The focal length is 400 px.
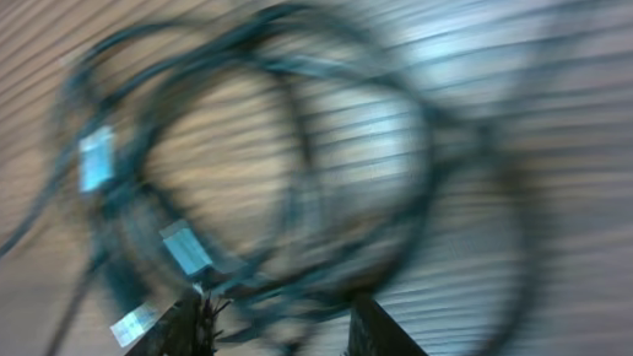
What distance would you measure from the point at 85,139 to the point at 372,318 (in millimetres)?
185

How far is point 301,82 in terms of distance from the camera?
0.525ft

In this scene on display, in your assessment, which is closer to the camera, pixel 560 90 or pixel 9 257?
pixel 560 90

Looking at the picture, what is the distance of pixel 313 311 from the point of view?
17.1cm

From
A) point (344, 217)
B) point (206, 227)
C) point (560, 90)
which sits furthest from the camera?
point (206, 227)

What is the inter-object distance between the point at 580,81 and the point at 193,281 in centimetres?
17.4

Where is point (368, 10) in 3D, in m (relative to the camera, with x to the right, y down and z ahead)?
(0.019, -0.063, 0.148)

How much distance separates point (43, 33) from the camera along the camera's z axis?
0.201 meters

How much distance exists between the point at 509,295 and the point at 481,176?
0.043 meters

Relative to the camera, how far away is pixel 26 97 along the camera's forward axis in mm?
211

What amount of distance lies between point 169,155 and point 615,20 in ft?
0.575

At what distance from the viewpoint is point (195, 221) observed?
0.184 meters

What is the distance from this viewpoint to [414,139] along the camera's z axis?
0.490 feet

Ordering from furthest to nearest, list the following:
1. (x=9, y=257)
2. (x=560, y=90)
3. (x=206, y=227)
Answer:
(x=9, y=257)
(x=206, y=227)
(x=560, y=90)

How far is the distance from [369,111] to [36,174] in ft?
0.632

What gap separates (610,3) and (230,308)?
18.3 cm

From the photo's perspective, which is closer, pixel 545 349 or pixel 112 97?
pixel 545 349

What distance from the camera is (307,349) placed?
0.571 ft

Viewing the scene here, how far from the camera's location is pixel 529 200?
140 mm

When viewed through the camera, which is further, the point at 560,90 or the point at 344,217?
the point at 344,217

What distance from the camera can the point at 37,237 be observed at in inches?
8.70

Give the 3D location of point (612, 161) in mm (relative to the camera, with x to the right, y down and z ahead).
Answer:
(93, -5, 132)

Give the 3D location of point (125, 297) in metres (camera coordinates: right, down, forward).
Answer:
(-0.101, 0.063, 0.204)
